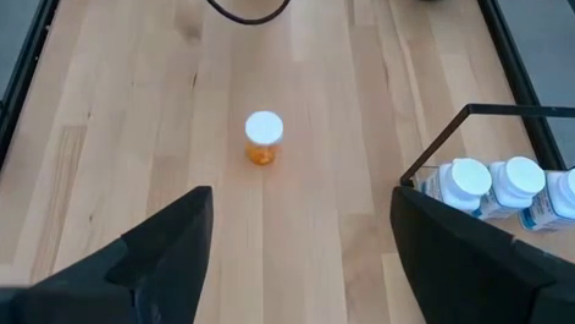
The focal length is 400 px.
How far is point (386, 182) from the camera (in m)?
0.518
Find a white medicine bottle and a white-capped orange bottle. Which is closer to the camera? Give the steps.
White medicine bottle: pixel (457, 185), depth ≈ 38.3 cm
White-capped orange bottle: pixel (265, 122), depth ≈ 47.5 cm
Depths: 38.3 < 47.5
Closer to the camera: white medicine bottle
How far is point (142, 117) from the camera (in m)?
0.545
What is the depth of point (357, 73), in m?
0.604
